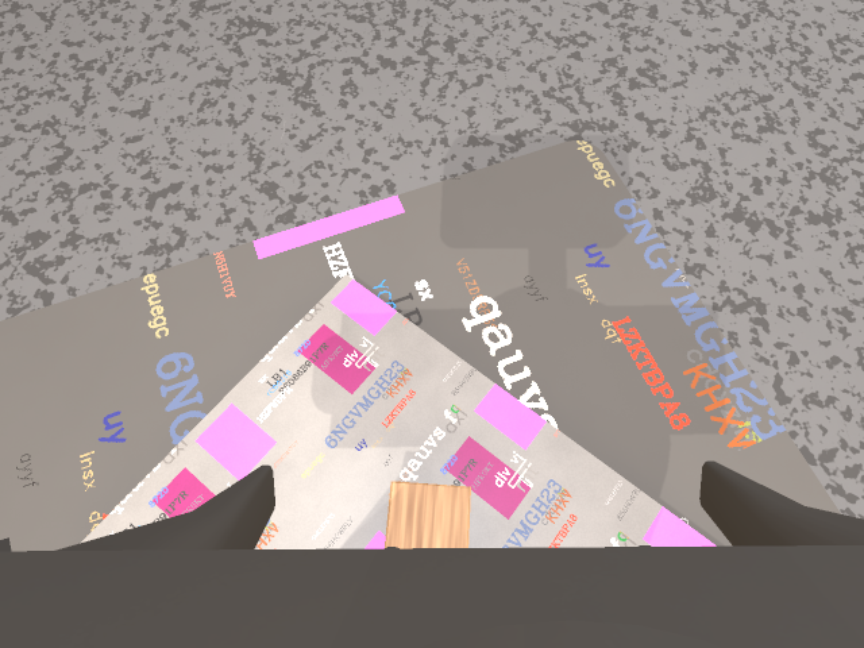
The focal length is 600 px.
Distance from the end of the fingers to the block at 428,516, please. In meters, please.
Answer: Approximately 0.091 meters
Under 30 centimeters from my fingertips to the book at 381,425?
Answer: Yes
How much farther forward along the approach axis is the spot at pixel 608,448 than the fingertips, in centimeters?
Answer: Approximately 13.0 centimeters
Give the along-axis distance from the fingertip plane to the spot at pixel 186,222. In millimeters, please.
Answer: Approximately 202 millimeters
